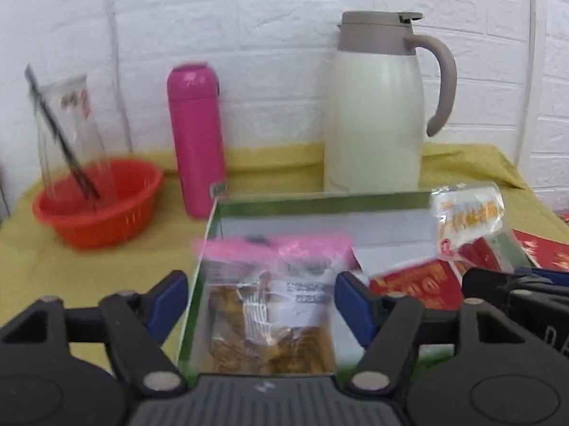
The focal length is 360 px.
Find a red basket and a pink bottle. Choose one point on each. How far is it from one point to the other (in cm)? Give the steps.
Red basket: at (109, 226), depth ≈ 38.7 cm
Pink bottle: at (191, 84), depth ≈ 40.4 cm
Gap across the image ≈ 19.3 cm
Depth gap = 40.4 − 38.7 = 1.7 cm
Total distance = √(gap across the image² + depth gap²) = √(19.3² + 1.7²) = 19.4 cm
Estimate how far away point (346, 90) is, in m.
0.399
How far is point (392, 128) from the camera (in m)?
0.391
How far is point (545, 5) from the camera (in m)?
0.407
